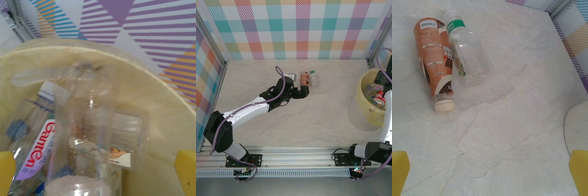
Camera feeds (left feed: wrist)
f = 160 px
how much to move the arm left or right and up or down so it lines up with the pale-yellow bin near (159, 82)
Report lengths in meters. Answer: Aiming the tool tip at the pale-yellow bin near (159, 82) without moving forward requires 0.062 meters right and 0.020 meters up.
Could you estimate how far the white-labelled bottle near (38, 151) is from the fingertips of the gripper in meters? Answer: From the fingertips, the distance to the white-labelled bottle near (38, 151) comes to 0.086 meters.
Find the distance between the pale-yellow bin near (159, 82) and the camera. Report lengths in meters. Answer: The picture puts the pale-yellow bin near (159, 82) at a depth of 0.151 meters.
